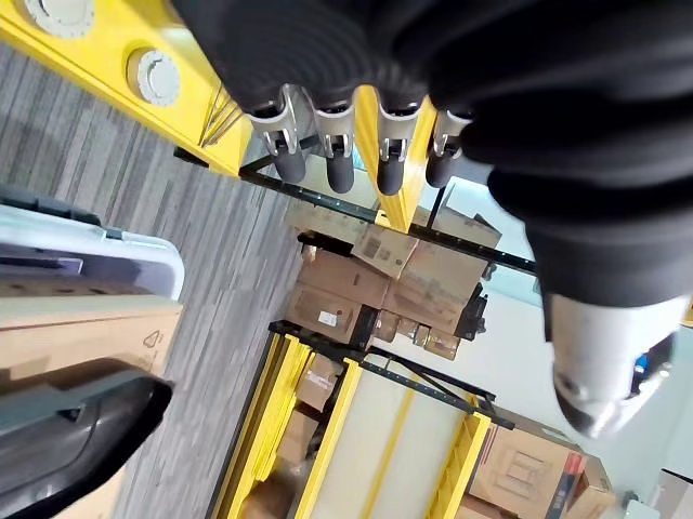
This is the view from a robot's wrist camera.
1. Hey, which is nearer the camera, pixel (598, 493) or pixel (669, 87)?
Pixel (669, 87) is the nearer one.
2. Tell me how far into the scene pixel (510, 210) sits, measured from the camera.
About 10.7 centimetres.
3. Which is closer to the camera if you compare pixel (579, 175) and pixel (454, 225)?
Pixel (579, 175) is nearer the lens.
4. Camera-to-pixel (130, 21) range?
49.2 centimetres.
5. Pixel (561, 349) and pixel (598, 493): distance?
194.3 centimetres or so.
